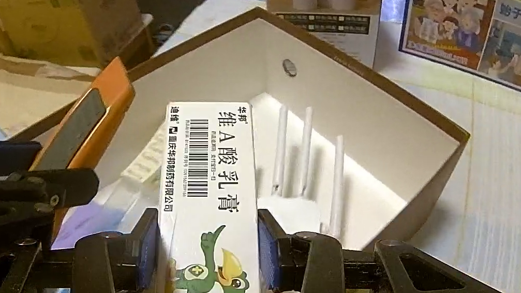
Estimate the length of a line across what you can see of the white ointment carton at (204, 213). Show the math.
Actual size ≈ 3.4 cm
Opposite edges: (158, 215), (257, 211)
Apparent size = √((257 - 158)² + (215 - 211)²) = 99 px
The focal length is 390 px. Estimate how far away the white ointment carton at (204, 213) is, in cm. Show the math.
Distance = focal length × actual size / apparent size = 390 × 3.4 / 99 = 13.4 cm
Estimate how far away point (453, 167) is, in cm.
24.3
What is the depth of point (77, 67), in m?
1.151
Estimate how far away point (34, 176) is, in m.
0.148
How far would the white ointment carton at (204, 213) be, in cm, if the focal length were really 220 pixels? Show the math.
Distance = focal length × actual size / apparent size = 220 × 3.4 / 99 = 7.6 cm
